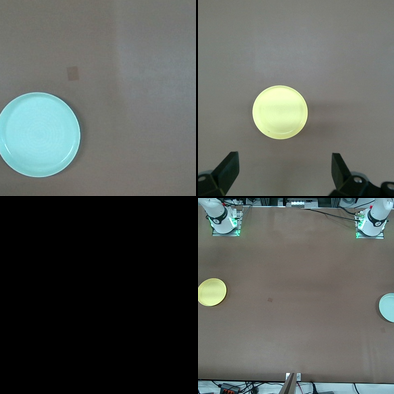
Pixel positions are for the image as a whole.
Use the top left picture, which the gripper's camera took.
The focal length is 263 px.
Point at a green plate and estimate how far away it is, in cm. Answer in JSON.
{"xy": [37, 134], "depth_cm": 58.1}
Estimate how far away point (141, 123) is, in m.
0.577
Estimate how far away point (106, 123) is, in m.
0.579
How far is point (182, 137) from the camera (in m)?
0.577
